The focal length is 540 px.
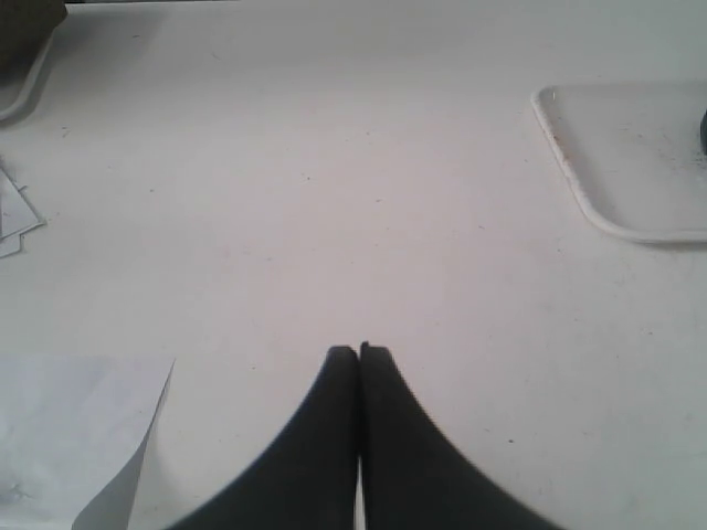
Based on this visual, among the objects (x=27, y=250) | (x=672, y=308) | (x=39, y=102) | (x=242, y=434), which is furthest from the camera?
(x=39, y=102)

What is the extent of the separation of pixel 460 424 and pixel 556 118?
0.286 metres

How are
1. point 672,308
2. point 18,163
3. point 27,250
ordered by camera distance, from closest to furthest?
point 672,308 < point 27,250 < point 18,163

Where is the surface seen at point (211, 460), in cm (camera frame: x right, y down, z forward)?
(-6.2, 9.8, 24.3)

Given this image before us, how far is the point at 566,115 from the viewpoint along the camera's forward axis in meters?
0.444

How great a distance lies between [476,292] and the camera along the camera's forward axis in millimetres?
312

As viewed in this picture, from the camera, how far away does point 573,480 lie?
23.3cm

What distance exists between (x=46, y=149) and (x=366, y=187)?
0.845 feet

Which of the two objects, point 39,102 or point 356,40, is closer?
point 39,102

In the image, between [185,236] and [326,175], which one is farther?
[326,175]

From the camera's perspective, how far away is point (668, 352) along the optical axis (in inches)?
10.98

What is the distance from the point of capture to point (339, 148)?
16.69 inches

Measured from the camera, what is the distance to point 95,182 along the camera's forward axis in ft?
1.308

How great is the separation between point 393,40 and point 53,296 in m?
0.403

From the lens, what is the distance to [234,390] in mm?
269

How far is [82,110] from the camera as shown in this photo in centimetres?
47.6

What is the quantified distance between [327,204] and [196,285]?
0.344 ft

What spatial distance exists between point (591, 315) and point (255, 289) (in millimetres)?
188

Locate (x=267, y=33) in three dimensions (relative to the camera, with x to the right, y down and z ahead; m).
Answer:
(-0.089, -0.221, 0.584)

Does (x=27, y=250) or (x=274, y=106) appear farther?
(x=274, y=106)

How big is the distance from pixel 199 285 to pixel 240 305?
31mm

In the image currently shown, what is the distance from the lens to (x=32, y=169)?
41.4 centimetres

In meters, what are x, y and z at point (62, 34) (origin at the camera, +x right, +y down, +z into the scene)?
(-0.313, -0.223, 0.594)
